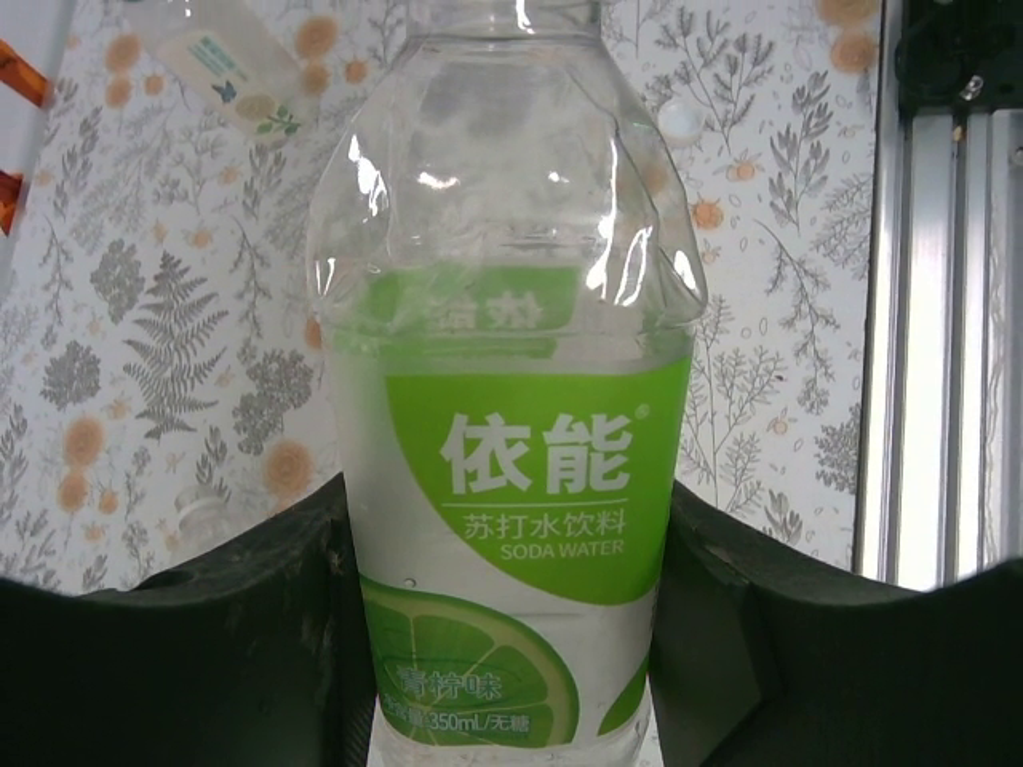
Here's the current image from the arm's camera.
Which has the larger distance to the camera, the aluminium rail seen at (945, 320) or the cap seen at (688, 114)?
the cap

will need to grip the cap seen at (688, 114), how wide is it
2.9 centimeters

